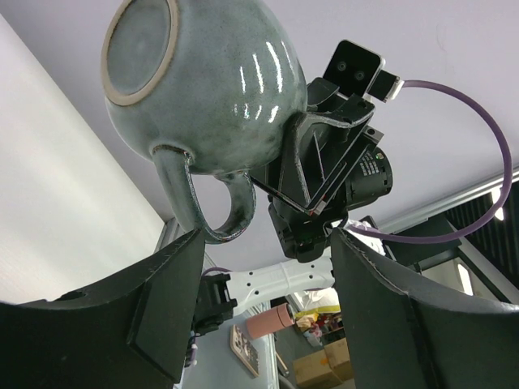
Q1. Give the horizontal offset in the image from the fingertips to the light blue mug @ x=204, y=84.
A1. 0.025 meters left

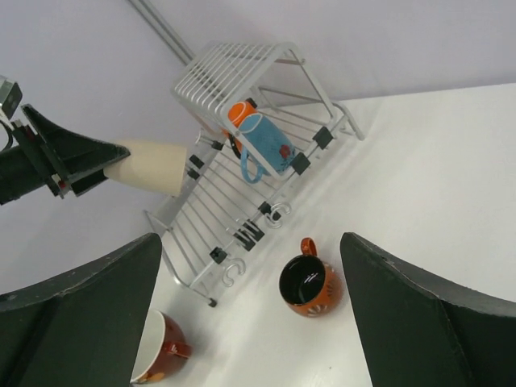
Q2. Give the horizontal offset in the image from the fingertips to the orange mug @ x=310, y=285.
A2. 0.081 meters right

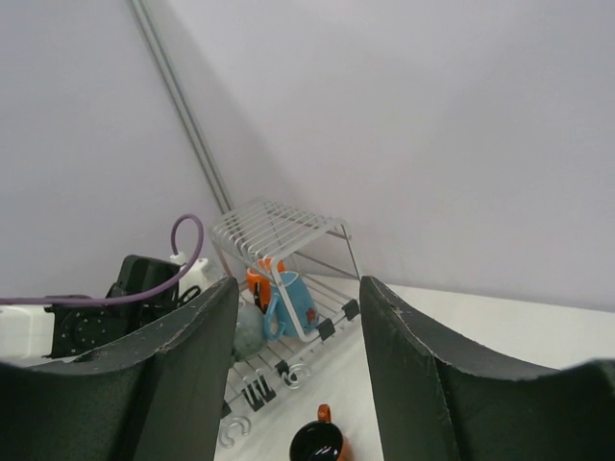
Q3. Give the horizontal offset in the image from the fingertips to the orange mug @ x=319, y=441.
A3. 0.020 meters right

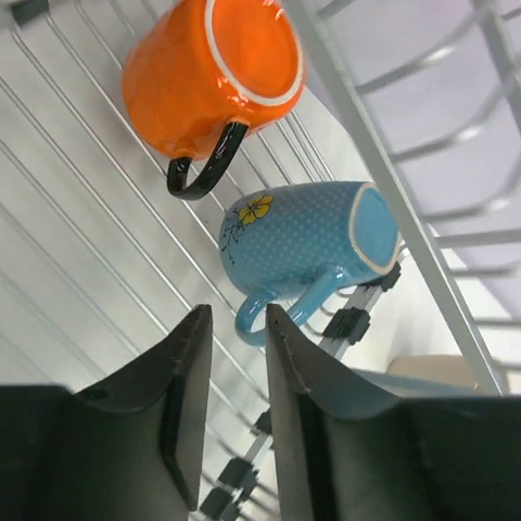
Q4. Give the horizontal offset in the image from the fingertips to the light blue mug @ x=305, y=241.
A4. 0.040 meters right

